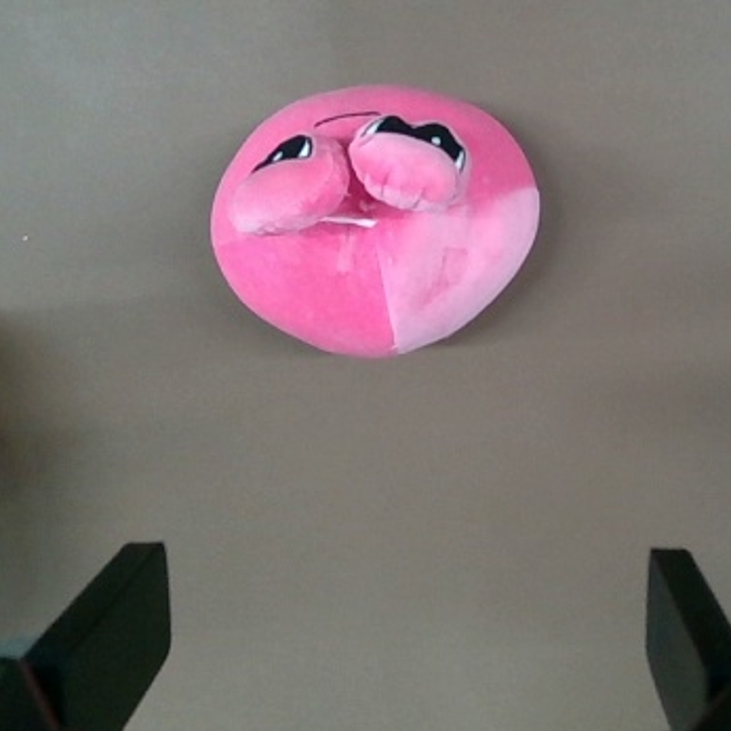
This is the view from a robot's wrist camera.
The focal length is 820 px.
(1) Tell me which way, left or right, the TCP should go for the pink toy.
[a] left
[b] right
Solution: [a]
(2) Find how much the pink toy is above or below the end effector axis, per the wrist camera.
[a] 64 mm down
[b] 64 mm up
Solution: [b]
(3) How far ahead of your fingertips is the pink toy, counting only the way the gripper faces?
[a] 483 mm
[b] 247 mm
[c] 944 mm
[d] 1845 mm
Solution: [b]
